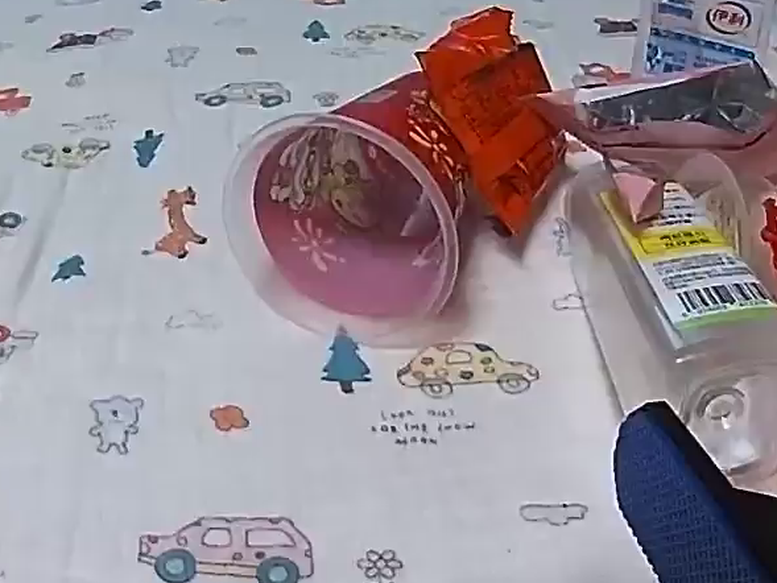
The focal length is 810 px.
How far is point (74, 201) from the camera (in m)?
0.398
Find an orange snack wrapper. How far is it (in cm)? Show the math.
Pixel: (484, 81)
Endpoints: (456, 21), (540, 191)
Apparent size = sqrt((540 - 456)^2 + (191 - 21)^2) = 190 px
Real size ≈ 8.5 cm
Depth = focal length * real size / apparent size = 810 * 8.5 / 190 = 36.2 cm
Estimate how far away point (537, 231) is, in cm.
35.2
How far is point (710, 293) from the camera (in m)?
0.204
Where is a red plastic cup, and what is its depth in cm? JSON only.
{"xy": [346, 206], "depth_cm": 33.8}
